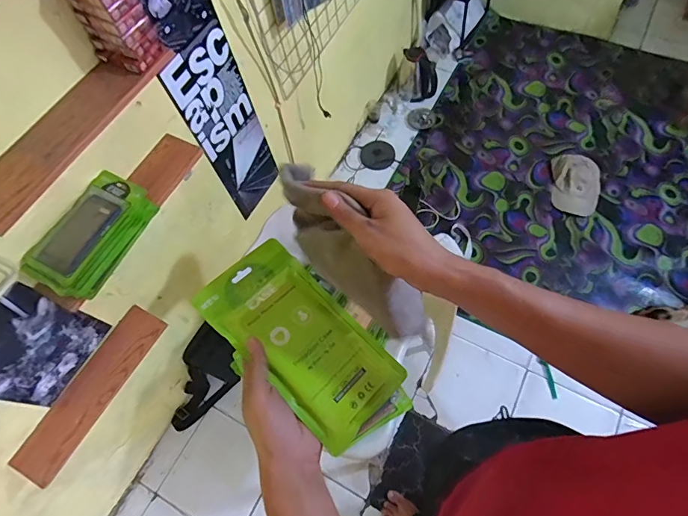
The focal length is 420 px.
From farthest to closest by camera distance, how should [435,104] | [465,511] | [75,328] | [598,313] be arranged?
[435,104] → [75,328] → [465,511] → [598,313]

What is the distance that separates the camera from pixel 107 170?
2.647 ft

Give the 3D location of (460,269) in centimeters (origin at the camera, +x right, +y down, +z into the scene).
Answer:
(9.9, 1.0, 36.1)

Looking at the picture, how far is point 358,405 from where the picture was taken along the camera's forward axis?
0.417 meters

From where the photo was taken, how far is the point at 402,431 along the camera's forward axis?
53.74 inches

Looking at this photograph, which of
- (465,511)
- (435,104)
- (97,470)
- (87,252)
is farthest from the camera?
(435,104)

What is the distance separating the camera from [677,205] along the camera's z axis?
1.663 m

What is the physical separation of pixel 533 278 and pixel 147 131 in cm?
132.6

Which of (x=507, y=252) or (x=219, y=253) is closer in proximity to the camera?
(x=219, y=253)

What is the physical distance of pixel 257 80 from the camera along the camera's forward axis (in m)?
1.115

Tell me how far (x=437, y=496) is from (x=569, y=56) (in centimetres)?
199.4

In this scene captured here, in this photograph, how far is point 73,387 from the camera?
947mm

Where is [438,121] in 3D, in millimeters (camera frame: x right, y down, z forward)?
(418, -607, 1870)

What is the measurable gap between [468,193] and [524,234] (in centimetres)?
26.8

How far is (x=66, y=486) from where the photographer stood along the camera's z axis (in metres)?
1.096

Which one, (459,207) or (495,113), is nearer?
(459,207)

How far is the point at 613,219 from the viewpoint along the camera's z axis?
64.17 inches

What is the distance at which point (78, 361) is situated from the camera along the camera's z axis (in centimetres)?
94.5

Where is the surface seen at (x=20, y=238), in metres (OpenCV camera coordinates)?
(-0.536, -0.032, 0.712)

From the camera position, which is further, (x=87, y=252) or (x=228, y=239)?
(x=228, y=239)

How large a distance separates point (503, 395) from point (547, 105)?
4.260 feet

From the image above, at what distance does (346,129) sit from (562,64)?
3.644 feet

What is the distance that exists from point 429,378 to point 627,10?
2053 millimetres
